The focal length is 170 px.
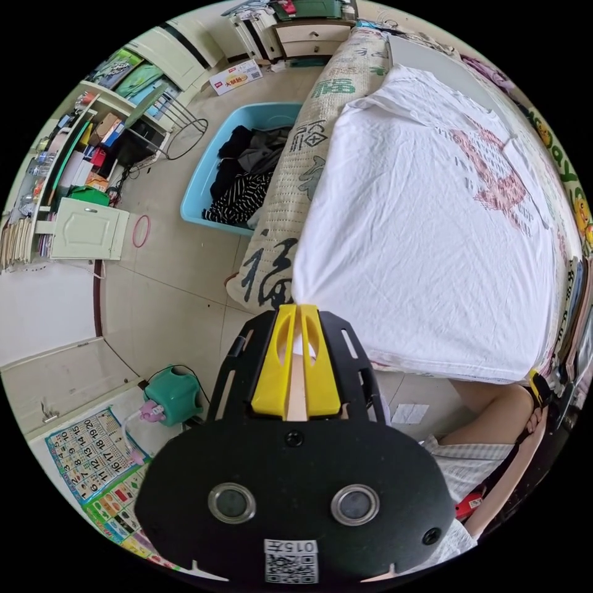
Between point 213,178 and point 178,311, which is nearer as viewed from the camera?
point 213,178

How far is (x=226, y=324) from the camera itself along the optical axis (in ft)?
2.532

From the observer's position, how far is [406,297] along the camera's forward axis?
0.167 m

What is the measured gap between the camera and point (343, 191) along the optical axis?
0.179 metres

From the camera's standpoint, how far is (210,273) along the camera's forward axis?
75.9 centimetres

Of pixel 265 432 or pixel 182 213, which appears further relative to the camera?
pixel 182 213

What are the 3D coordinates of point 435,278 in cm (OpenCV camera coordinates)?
(15.4, -2.6, 15.8)

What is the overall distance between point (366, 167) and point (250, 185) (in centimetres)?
46.3

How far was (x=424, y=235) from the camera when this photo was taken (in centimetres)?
15.7

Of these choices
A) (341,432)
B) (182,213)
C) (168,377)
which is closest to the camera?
(341,432)

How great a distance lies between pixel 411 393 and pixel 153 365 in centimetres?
160.3

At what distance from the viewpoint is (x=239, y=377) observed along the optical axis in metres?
0.071

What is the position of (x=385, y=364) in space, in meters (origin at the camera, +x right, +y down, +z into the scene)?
(0.116, 0.084, 0.206)

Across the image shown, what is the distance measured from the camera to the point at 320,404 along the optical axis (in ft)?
0.201

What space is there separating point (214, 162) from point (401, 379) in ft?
3.858

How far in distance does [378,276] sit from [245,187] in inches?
21.52

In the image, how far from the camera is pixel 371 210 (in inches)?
6.56

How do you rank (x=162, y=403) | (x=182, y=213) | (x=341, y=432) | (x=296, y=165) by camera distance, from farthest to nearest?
(x=162, y=403), (x=182, y=213), (x=296, y=165), (x=341, y=432)

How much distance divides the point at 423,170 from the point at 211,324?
3.012ft

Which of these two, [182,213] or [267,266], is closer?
[267,266]

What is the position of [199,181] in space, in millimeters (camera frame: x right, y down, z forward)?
(-353, -429, 467)

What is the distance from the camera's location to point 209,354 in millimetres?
815

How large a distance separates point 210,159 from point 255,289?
617 mm
